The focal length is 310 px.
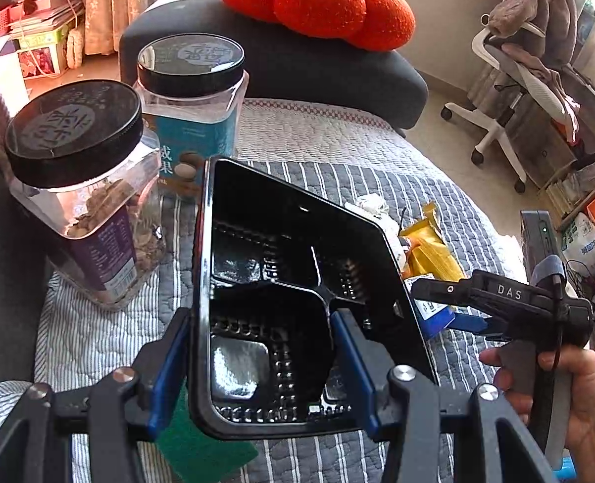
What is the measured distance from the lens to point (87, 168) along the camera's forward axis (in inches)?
4.88

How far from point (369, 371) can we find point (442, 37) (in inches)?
72.66

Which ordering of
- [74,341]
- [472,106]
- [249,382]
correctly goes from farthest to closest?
[472,106] → [74,341] → [249,382]

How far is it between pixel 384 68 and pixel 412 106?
0.100 m

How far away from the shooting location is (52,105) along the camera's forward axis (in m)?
0.129

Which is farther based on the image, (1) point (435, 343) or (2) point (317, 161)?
(2) point (317, 161)

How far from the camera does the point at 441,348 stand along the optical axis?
0.304 metres

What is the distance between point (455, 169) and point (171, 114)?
3.737 feet

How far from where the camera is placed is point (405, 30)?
0.371 metres

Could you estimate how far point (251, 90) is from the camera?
1.440 feet

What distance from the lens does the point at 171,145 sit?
0.790 ft

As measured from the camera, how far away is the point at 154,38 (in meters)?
0.355

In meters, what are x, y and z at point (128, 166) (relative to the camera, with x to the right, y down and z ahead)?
(-0.098, -0.044, 0.155)

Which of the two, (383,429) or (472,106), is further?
(472,106)

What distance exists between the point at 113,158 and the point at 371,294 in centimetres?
16.0

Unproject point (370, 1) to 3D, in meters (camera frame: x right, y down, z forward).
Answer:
(0.120, -0.351, 0.336)

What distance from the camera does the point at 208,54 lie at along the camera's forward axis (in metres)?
0.209

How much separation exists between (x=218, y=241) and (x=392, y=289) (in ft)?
0.321

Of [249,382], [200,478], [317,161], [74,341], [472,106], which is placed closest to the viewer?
[249,382]

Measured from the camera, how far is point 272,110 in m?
0.428

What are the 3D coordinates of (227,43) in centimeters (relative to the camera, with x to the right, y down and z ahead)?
(-5.7, -17.8, 22.5)

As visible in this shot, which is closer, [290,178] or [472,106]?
[290,178]

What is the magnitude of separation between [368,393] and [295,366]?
5.7cm
